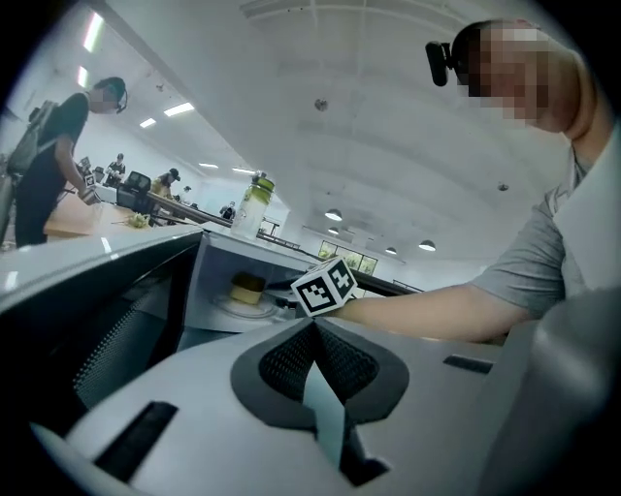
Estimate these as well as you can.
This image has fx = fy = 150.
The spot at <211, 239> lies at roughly 0.3m from the camera.
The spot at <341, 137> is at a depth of 2.7m.
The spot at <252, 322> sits 0.4m from the camera.
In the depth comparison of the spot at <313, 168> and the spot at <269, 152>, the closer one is the spot at <269, 152>.
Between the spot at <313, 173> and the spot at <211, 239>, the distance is 4.4m.
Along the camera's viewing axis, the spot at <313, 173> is 4.1m out.
